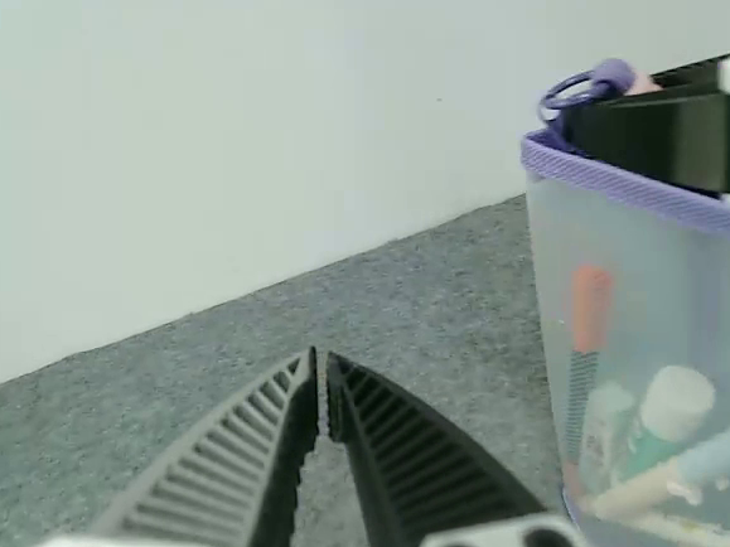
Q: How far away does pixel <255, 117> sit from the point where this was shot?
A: Around 490 mm.
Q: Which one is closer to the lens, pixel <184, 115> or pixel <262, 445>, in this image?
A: It's pixel <262, 445>.
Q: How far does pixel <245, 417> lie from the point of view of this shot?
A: Maybe 106 mm.
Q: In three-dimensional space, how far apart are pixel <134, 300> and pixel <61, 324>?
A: Estimated: 66 mm.
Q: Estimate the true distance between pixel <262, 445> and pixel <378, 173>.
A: It's about 501 mm.
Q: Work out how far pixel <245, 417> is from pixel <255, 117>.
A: That's roughly 423 mm.
